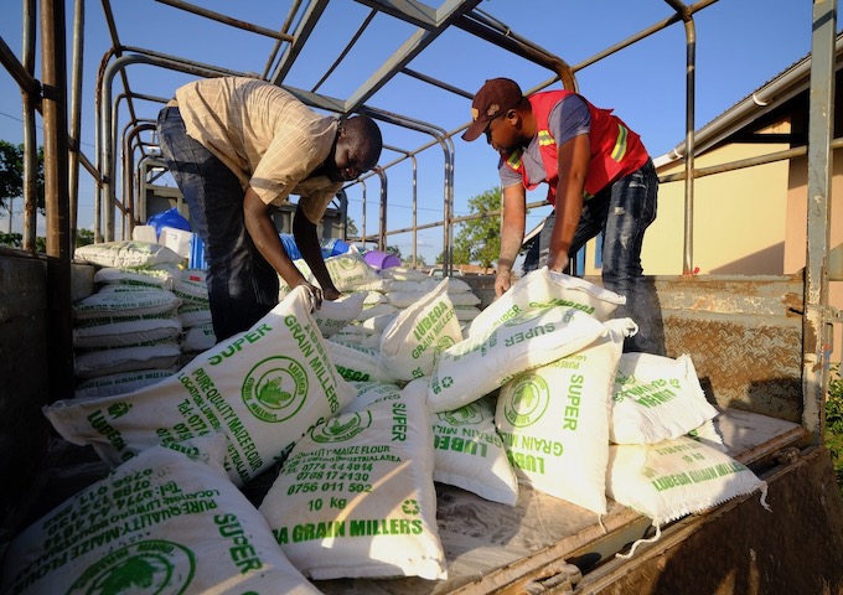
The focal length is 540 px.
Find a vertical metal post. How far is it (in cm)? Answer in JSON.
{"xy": [689, 148], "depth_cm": 196.0}
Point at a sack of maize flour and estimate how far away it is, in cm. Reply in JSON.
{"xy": [225, 396], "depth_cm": 113.9}
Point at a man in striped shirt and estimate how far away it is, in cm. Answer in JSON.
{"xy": [257, 179], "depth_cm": 159.2}
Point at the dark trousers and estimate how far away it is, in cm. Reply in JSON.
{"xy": [220, 229], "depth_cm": 171.4}
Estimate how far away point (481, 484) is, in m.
1.116
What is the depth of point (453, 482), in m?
1.139
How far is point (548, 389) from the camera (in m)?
1.229
